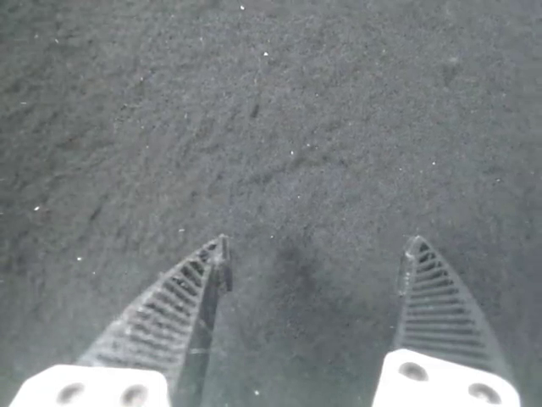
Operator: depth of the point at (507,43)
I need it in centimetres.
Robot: 17.1 cm
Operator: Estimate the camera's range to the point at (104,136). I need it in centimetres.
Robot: 16.2 cm
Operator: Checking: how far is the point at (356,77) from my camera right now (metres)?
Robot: 0.167 m
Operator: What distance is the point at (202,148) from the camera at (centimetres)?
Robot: 16.1 cm
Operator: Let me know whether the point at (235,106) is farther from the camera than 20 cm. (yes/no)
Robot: no
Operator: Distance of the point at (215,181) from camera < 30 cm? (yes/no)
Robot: yes
